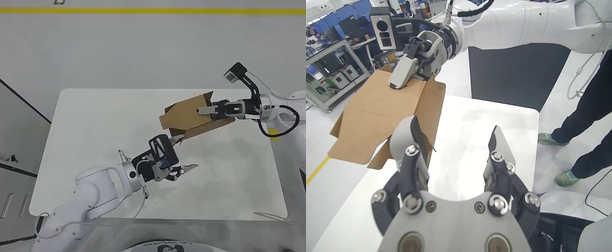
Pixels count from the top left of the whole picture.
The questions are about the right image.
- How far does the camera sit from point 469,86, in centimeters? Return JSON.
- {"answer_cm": 192}
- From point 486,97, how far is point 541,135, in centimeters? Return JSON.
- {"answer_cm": 70}
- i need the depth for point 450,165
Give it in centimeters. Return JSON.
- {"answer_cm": 43}
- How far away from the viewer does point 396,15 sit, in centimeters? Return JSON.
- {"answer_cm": 323}
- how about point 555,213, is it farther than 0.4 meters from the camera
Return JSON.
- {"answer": true}
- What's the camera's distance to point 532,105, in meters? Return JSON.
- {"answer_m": 1.11}
